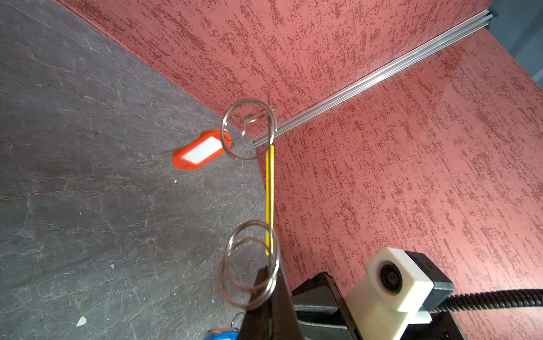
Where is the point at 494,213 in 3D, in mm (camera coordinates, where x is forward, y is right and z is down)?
(563, 666, 123)

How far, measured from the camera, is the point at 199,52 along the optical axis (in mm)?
499

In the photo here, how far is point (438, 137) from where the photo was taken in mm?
658

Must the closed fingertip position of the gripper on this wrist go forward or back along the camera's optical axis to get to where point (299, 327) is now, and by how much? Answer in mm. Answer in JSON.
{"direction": "back", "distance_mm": 33}

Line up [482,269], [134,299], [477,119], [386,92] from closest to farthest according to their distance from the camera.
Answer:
[134,299], [482,269], [477,119], [386,92]

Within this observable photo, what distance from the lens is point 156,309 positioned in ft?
0.975

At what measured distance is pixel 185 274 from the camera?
361mm

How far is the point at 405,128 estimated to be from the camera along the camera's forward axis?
70.7cm

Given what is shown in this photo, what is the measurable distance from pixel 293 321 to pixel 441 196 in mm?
790

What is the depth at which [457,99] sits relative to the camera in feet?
2.150

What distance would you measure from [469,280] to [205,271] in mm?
746

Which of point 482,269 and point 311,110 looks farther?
point 311,110

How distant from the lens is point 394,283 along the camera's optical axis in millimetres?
141

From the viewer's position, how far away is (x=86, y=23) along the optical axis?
363mm

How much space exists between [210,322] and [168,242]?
16.8 centimetres

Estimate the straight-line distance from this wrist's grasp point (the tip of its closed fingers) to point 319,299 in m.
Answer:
0.099

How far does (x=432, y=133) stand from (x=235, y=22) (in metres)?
0.718

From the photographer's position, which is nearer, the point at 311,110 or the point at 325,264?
the point at 325,264

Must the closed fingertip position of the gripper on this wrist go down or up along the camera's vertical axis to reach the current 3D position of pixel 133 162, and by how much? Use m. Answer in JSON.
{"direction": "up", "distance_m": 0.061}

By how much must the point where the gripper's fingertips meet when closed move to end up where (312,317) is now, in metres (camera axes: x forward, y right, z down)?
(0.064, 0.036, 0.064)

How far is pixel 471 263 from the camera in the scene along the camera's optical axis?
0.564 metres

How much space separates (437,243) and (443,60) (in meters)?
0.604

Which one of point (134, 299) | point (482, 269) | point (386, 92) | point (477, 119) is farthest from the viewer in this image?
point (386, 92)

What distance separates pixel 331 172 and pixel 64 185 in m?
0.757

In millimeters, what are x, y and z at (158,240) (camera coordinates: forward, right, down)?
(339, -197, 119)

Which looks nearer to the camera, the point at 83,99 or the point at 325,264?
the point at 83,99

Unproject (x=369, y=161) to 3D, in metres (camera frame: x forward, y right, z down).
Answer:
(0.737, 0.386, -0.027)
